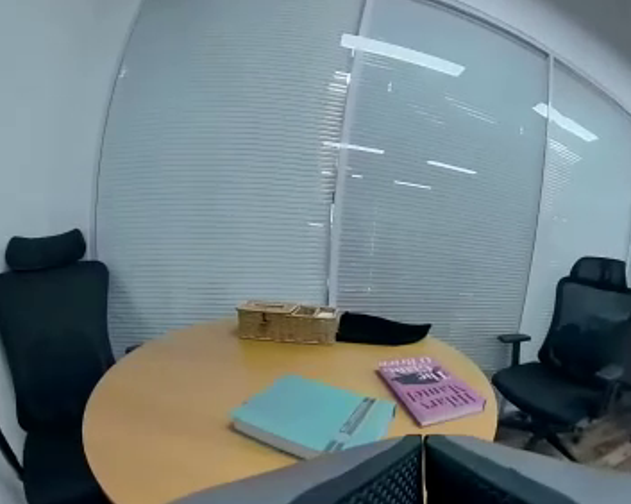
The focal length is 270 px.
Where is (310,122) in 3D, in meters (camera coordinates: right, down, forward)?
(-0.042, -0.523, 1.116)

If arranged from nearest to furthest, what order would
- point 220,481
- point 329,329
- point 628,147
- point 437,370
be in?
point 220,481, point 437,370, point 329,329, point 628,147

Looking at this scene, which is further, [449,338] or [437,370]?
[449,338]

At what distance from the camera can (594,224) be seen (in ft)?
3.65

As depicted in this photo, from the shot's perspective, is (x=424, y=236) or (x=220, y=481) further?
(x=424, y=236)

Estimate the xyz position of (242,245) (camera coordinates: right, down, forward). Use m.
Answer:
(-0.292, -0.028, 1.147)

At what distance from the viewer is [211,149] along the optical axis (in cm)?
111.7

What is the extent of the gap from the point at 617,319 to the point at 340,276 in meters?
1.39

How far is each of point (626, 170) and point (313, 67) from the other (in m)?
2.11

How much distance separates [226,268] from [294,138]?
1.894ft

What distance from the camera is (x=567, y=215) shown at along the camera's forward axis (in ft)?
3.67

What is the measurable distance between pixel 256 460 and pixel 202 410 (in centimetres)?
18.0

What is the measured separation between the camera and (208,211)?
1135 millimetres

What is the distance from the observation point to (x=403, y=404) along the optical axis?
0.46 m

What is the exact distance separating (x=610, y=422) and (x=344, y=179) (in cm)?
224.0

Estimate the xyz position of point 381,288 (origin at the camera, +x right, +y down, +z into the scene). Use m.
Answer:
(0.284, 0.158, 1.165)

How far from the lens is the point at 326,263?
3.787ft

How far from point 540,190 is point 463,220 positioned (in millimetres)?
530

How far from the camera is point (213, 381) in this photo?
0.59 metres

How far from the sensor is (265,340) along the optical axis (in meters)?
0.83

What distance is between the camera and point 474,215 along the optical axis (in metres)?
1.14

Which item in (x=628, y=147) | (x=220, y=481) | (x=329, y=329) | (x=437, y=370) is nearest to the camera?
(x=220, y=481)
